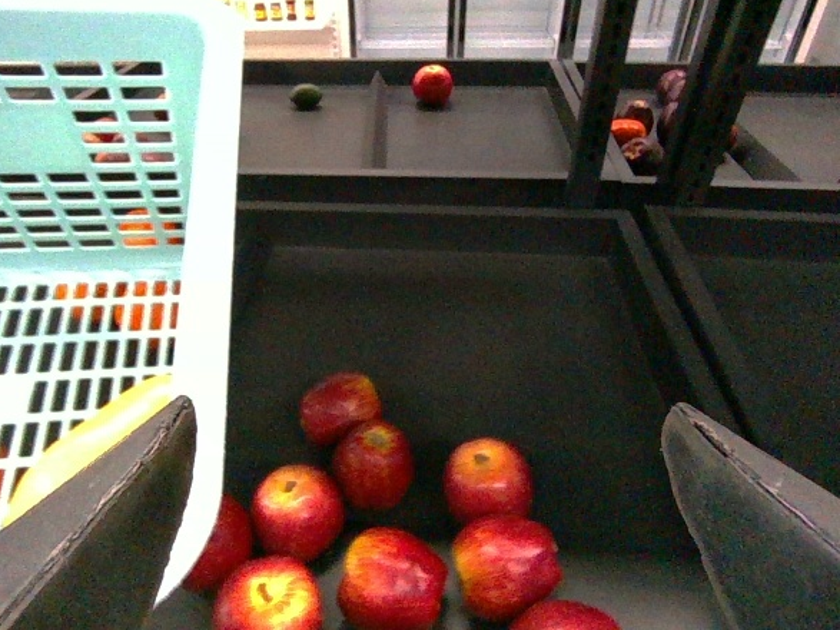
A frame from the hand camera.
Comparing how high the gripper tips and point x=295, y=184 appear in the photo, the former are lower.
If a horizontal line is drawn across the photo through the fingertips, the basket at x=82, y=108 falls above it.
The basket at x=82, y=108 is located 30.5 centimetres from the end effector's fingertips.
